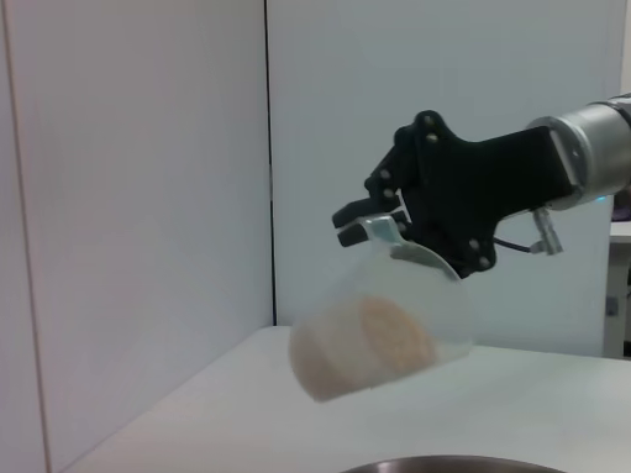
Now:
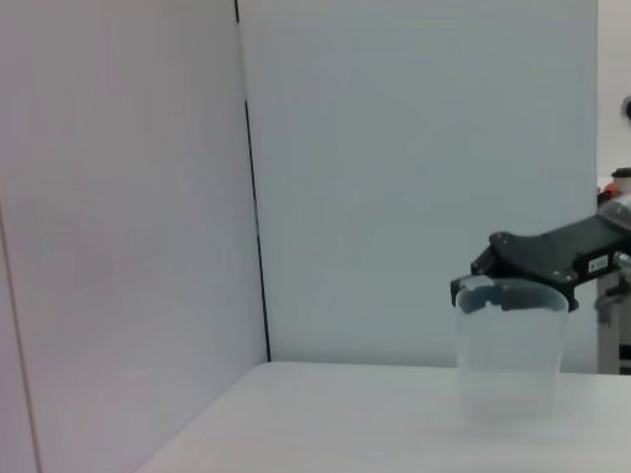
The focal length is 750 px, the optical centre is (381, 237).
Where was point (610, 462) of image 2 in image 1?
[607, 442]
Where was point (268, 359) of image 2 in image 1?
[273, 324]
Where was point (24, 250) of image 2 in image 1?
[38, 189]
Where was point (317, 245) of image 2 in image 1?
[329, 212]
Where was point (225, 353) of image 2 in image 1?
[231, 313]
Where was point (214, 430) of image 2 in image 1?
[215, 386]
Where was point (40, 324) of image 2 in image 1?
[50, 264]
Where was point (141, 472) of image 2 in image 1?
[141, 421]
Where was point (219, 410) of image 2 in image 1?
[221, 368]
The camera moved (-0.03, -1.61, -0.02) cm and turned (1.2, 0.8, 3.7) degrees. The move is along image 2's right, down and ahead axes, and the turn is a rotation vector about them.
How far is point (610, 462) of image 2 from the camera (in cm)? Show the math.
Same point in image 1: (607, 442)
Lens distortion: small
Corrected for the turn = (607, 442) rotated by (-1.2, -0.8, -3.7) degrees = (610, 443)
Disparity in y = 443 - 462 = -19 px
Pixels from centre = 443 - 237 = 206 px
Depth = (focal length * move down - pixels from centre * move ahead) / disparity = (750 * (-1.61) - 206 * (-0.02)) / (-19) = (-1207.5 - (-4.12)) / (-19) = -1203.38 / (-19) = 63.3 cm
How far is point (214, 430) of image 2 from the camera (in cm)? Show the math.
Same point in image 1: (215, 386)
Lens distortion: small
Corrected for the turn = (215, 386) rotated by (-1.2, -0.8, -3.7) degrees = (214, 414)
Disparity in y = 414 - 430 = -16 px
Pixels from centre = 414 - 237 = 177 px
Depth = (focal length * move down - pixels from centre * move ahead) / disparity = (750 * (-1.61) - 177 * (-0.02)) / (-16) = (-1207.5 - (-3.54)) / (-16) = -1203.96 / (-16) = 75.2 cm
